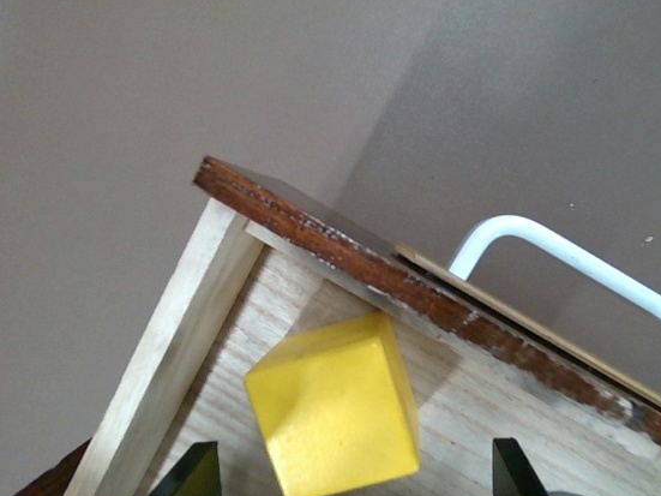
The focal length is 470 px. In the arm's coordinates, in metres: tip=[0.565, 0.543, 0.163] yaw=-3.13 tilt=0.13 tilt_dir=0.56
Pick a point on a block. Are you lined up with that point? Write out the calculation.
Block: pixel (337, 407)
Where the gripper would land: (356, 448)
Gap right in the image ≈ -0.004 m
Gap up in the image ≈ 0.021 m
Image right, in the arm's axes = (cos(yaw), sin(yaw)) = (cos(-3.13), sin(-3.13)) = (-1.000, -0.012)
Image up, in the arm's axes = (-sin(yaw), cos(yaw)) = (0.012, -1.000)
Move = gap right × image right + gap up × image up = -0.004 × (-1.000, -0.012) + 0.021 × (0.012, -1.000) = (0.004, -0.021) m
Target = tip + move = (0.565, 0.543) + (0.004, -0.021) = (0.569, 0.522) m
Distance to move = √(0.004² + (-0.021)²) = 0.021 m
Lined up (within 0.02 m)? 0.021 ≥ 0.02, so no
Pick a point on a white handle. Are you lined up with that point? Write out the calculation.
White handle: pixel (611, 281)
Where the gripper would land: (356, 448)
Gap right in the image ≈ 0.089 m
Gap up in the image ≈ 0.057 m
Image right, in the arm's axes = (cos(yaw), sin(yaw)) = (cos(-3.13), sin(-3.13)) = (-1.000, -0.012)
Image up, in the arm's axes = (-sin(yaw), cos(yaw)) = (0.012, -1.000)
Move = gap right × image right + gap up × image up = 0.089 × (-1.000, -0.012) + 0.057 × (0.012, -1.000) = (-0.088, -0.058) m
Target = tip + move = (0.565, 0.543) + (-0.088, -0.058) = (0.477, 0.485) m
Distance to move = √((-0.088)² + (-0.058)²) = 0.105 m
Lined up (within 0.02 m)? 0.105 ≥ 0.02, so no
